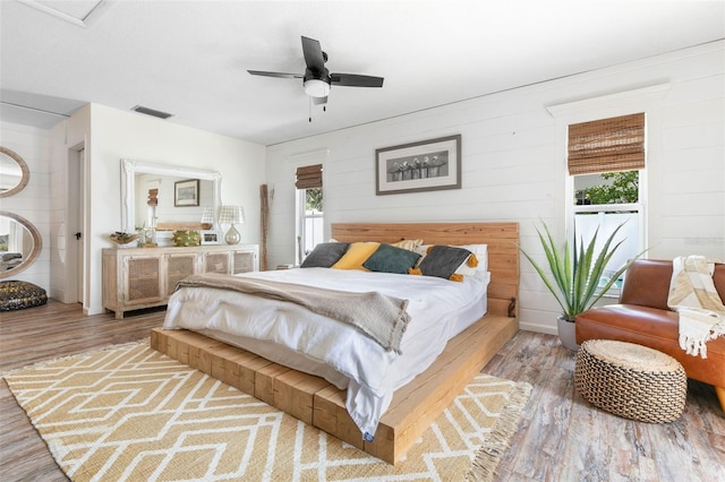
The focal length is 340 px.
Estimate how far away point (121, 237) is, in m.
4.21
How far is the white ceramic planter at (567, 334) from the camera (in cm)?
293.0
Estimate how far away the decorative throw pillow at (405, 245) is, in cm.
387.5
